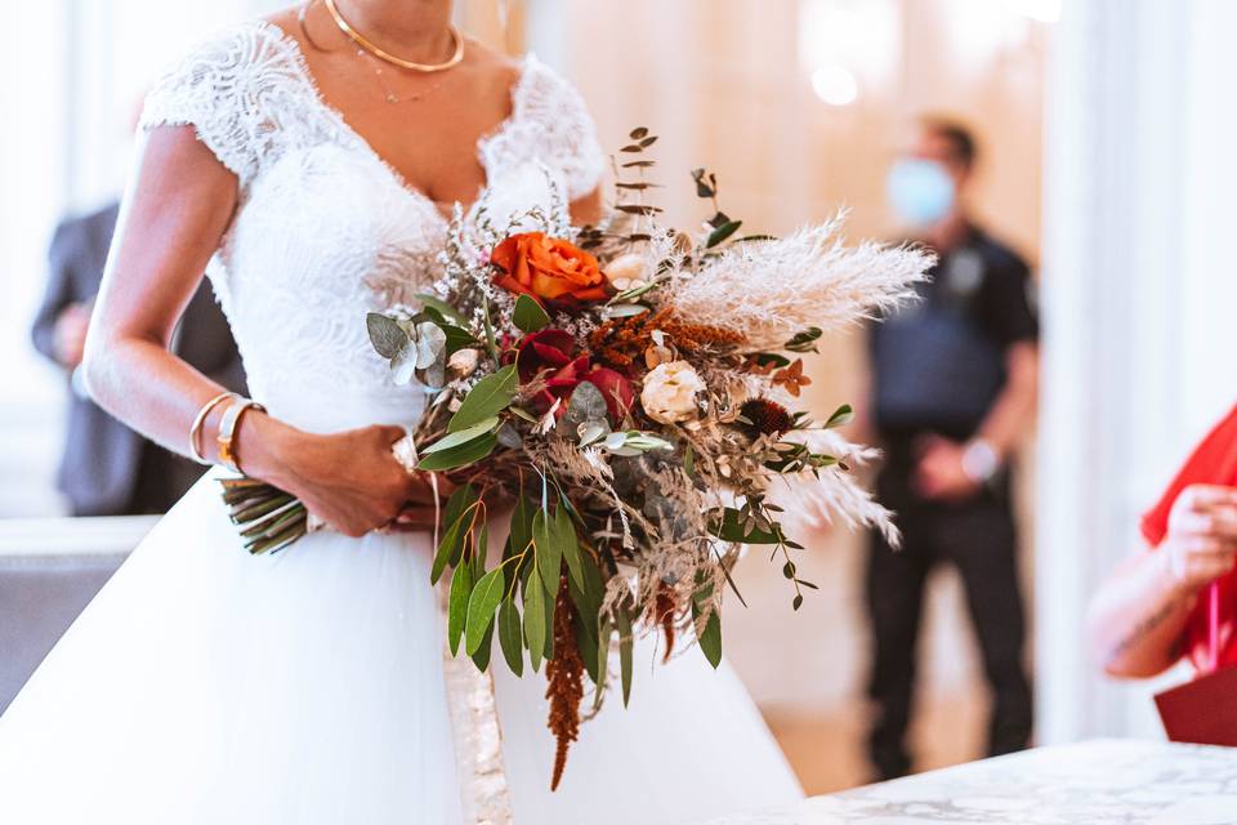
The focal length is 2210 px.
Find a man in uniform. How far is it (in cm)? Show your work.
Position in the image: (950, 445)
Opposite edges: (898, 775), (955, 125)
Apparent span = √((955 - 898)² + (775 - 125)²) = 652 px
True span ≈ 143.6 cm
Depth = focal length × true span / apparent span = 2210 × 143.6 / 652 = 486.7 cm
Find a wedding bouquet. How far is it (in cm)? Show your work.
Position in the image: (615, 423)
Opposite edges: (434, 578), (836, 222)
Apparent span = √((836 - 434)² + (578 - 222)²) = 537 px
True span ≈ 48.9 cm
Depth = focal length × true span / apparent span = 2210 × 48.9 / 537 = 201.2 cm
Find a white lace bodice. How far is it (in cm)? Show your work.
Position in the image: (339, 215)
Opposite edges: (215, 285), (571, 88)
Apparent span = √((571 - 215)² + (285 - 88)²) = 407 px
True span ≈ 42.1 cm
Depth = focal length × true span / apparent span = 2210 × 42.1 / 407 = 228.6 cm
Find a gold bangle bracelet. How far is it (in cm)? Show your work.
Position in the image: (231, 432)
Opposite edges: (223, 464), (244, 398)
Apparent span = √((244 - 223)² + (464 - 398)²) = 69 px
True span ≈ 6.7 cm
Depth = focal length × true span / apparent span = 2210 × 6.7 / 69 = 214.6 cm
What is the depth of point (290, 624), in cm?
218.3
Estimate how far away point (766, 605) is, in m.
5.951
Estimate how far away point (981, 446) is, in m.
4.713
